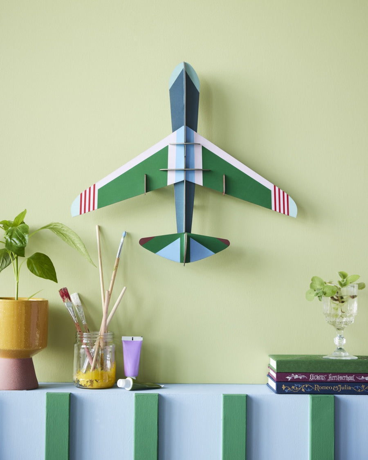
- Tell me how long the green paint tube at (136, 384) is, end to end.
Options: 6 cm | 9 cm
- 9 cm
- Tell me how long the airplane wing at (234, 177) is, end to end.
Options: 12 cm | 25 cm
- 25 cm
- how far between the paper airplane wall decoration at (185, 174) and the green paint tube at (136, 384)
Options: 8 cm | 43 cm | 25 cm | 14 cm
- 43 cm
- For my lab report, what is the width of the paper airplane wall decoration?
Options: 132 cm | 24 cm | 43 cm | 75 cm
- 43 cm
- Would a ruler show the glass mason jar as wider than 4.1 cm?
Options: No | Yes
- Yes
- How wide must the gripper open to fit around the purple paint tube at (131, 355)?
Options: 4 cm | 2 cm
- 4 cm
